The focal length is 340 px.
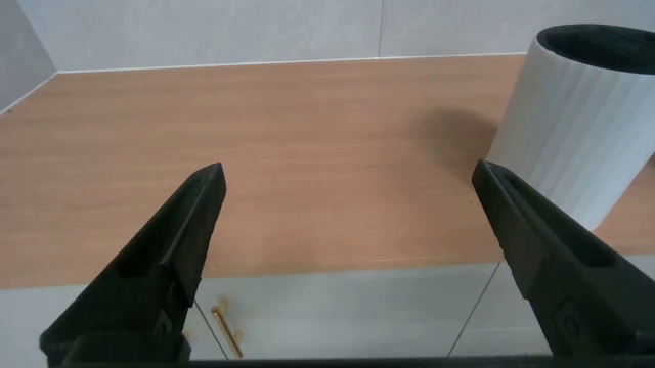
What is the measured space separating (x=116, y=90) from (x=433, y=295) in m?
0.762

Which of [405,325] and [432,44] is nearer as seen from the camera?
[405,325]

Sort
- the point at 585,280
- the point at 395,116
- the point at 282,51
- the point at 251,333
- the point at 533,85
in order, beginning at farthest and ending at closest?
1. the point at 282,51
2. the point at 395,116
3. the point at 251,333
4. the point at 533,85
5. the point at 585,280

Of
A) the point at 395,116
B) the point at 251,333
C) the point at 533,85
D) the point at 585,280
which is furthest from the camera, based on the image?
the point at 395,116

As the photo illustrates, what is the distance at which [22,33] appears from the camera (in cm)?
70.6

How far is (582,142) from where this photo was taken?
328 mm

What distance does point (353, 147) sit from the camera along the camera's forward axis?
1.803ft

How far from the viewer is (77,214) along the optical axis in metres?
0.441

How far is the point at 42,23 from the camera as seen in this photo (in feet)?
2.380

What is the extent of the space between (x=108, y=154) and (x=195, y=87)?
26.1 cm

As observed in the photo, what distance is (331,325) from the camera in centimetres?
50.3

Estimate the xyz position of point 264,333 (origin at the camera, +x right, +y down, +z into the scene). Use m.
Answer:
(-0.097, 0.228, 0.507)

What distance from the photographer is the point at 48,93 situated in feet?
2.351

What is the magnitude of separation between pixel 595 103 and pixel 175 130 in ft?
1.964

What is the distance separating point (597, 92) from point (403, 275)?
0.276 meters

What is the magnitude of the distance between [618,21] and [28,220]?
1.278 m

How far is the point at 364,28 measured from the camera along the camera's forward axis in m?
0.787

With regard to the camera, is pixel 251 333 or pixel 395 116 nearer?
pixel 251 333

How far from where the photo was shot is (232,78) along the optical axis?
30.08 inches

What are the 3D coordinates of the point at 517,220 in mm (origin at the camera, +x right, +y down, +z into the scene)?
(57, 10, 99)

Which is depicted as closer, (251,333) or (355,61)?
(251,333)

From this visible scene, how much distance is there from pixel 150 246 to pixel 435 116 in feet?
2.007

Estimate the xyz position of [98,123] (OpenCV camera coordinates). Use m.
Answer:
(-0.433, -0.119, 0.620)
